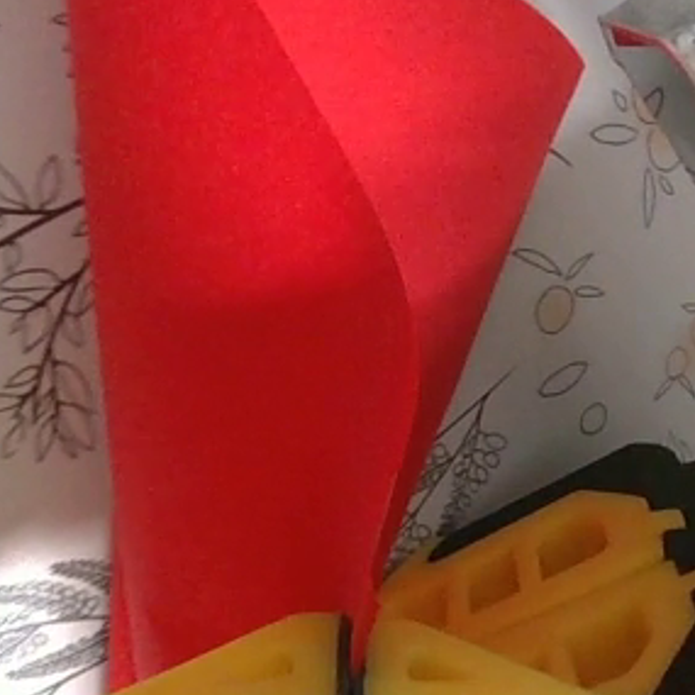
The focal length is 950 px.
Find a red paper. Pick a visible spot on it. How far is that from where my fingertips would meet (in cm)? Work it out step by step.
Where the fingertips would meet: at (351, 661), depth ≈ 9.4 cm
Red paper: at (320, 106), depth ≈ 11.4 cm
Ahead = object depth - fingertip depth = 11.4 - 9.4 = 2.0 cm
Right of the fingertips ≈ -0.3 cm
Down from the fingertips ≈ -5.9 cm
Straight-line distance = √(ahead² + right² + down²) = √(2.0² + (-0.3)² + (-5.9)²) = 6.2 cm
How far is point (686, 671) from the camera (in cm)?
9.8
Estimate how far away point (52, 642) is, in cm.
11.6
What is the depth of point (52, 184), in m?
0.108
